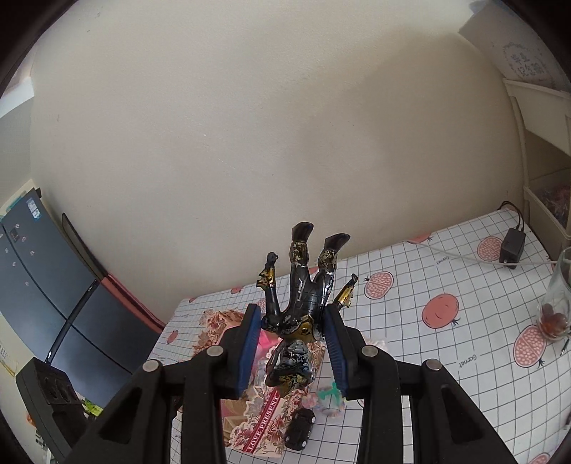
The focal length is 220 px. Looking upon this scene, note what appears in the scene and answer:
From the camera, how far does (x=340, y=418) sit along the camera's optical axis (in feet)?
0.855

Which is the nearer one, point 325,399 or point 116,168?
point 325,399

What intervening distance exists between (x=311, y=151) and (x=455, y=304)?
0.425 metres

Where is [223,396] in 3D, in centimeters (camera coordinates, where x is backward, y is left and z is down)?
(-6.5, 2.4, 5.3)

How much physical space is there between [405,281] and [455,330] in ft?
0.492

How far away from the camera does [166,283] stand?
3.469 feet

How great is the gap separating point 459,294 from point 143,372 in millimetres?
420

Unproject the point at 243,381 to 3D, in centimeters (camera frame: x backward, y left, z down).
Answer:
(-7.1, 1.7, 4.9)

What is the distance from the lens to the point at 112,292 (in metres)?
1.253

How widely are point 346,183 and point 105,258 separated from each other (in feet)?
5.361

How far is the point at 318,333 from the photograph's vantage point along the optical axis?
11.3 cm

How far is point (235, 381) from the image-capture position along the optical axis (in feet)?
0.222

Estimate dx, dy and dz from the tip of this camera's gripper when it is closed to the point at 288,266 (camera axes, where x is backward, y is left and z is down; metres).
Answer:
(-0.578, 0.005, 0.009)

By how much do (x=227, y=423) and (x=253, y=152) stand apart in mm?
576

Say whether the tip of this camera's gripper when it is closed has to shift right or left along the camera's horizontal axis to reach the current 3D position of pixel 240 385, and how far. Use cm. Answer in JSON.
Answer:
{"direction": "left", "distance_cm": 1.9}

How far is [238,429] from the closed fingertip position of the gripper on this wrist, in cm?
22.0

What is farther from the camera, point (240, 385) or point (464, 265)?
point (464, 265)

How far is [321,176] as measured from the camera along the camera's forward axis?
0.487 m

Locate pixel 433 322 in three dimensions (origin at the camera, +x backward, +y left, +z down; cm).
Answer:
(-29.3, -23.8, 11.7)

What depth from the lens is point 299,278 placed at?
4.73 inches

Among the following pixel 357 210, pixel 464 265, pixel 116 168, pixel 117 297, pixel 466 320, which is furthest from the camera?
pixel 117 297

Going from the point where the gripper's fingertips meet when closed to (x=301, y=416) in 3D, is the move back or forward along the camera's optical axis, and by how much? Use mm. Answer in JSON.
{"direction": "forward", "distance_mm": 144}

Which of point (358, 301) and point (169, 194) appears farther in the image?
point (169, 194)

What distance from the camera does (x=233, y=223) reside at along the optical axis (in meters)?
0.650

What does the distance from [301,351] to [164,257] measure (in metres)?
0.976

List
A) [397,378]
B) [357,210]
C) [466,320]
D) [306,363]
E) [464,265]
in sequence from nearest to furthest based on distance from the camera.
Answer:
[397,378] < [306,363] < [466,320] < [464,265] < [357,210]

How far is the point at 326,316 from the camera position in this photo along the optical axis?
0.110 metres
